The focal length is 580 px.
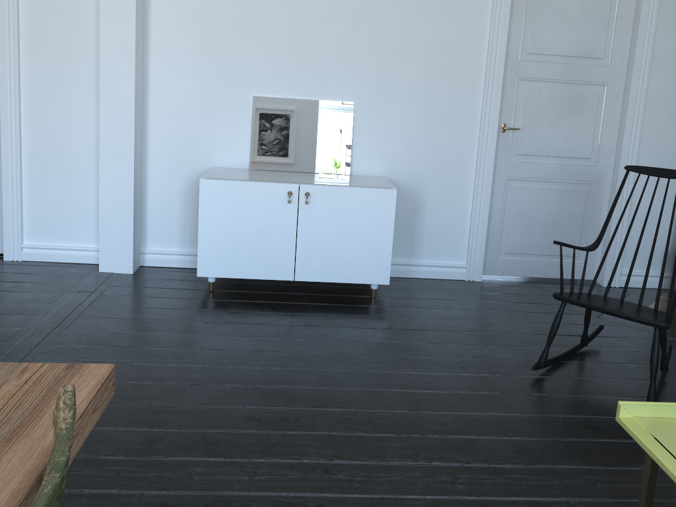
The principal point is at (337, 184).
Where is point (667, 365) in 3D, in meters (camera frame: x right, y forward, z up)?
(1.63, 2.88, -0.90)

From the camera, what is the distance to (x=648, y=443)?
5.46ft

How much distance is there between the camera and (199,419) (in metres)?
2.27

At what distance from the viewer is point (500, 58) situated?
4.02 metres

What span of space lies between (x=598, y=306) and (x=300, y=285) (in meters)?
1.92

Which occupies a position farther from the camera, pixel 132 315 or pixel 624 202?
pixel 624 202

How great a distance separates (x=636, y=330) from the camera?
3.50 meters

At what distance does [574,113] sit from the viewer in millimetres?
4198

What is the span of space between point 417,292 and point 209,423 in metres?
1.99

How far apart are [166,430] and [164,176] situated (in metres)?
2.17

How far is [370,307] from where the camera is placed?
359 cm

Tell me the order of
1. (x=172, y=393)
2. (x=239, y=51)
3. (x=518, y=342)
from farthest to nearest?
(x=239, y=51) > (x=518, y=342) > (x=172, y=393)

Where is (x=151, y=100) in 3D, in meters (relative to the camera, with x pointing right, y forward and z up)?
(-1.27, 3.95, 0.57)

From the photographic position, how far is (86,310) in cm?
326

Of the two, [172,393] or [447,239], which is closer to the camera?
[172,393]

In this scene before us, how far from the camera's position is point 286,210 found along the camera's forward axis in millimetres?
3558

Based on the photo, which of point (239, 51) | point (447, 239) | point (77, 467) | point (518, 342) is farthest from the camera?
point (447, 239)

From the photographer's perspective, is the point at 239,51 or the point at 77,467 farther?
the point at 239,51

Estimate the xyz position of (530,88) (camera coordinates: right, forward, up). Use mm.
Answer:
(1373, 4147, 685)

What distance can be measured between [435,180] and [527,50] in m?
1.12

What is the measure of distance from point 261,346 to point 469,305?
147 centimetres

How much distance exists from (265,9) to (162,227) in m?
1.67

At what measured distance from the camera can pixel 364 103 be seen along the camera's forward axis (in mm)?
4043
